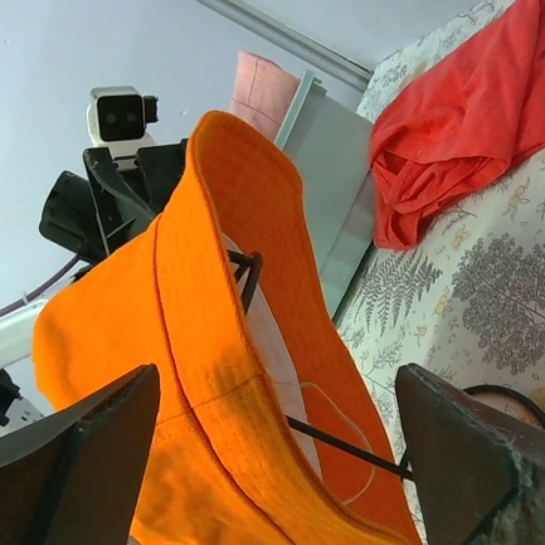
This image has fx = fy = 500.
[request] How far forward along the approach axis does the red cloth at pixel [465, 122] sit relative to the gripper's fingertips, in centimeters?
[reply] Approx. 27.9cm.
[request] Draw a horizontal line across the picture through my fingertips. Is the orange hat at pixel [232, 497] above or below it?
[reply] Below.
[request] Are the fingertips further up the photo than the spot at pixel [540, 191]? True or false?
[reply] False.
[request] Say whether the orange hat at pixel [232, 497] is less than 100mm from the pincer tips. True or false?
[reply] true
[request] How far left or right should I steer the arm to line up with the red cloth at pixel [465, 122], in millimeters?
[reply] 145mm to the right.
